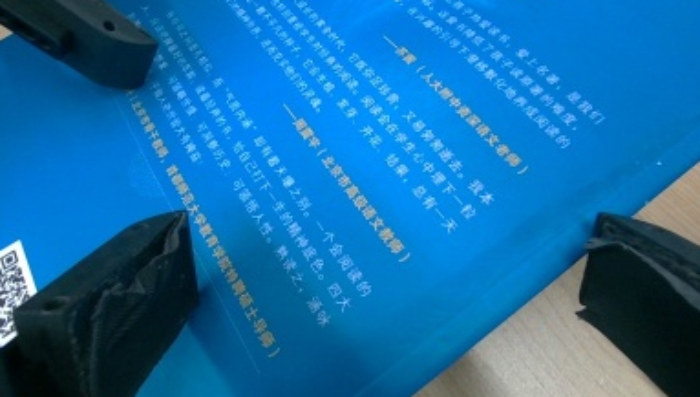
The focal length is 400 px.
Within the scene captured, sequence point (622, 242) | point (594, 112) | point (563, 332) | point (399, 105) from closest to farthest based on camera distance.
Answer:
point (622, 242) < point (594, 112) < point (399, 105) < point (563, 332)

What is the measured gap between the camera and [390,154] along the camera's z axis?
112 millimetres

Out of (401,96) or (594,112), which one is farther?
(401,96)

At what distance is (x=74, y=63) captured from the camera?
0.379 feet

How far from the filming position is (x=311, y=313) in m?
0.098

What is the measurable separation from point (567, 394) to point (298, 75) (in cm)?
16.3

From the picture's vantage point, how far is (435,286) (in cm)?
9.6

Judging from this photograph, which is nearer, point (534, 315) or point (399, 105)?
point (399, 105)

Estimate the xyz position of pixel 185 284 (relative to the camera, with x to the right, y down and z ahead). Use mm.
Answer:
(-34, 18, 81)

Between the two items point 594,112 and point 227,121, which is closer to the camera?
point 594,112

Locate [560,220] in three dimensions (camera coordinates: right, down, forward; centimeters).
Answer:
(5.2, 0.5, 9.8)

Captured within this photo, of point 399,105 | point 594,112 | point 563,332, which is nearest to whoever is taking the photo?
point 594,112

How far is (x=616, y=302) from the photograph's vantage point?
0.072 m

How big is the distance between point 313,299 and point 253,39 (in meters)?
0.090

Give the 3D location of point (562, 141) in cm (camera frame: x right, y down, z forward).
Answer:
(5.1, -1.3, 9.4)

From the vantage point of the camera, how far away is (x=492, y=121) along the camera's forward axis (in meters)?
0.106

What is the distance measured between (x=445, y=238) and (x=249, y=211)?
2.11 inches

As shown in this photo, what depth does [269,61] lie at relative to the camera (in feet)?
0.427

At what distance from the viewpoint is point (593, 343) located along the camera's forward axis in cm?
16.8

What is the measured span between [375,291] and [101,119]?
0.106 metres

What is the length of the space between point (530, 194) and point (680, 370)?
4.9 centimetres

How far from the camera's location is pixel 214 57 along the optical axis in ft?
0.438
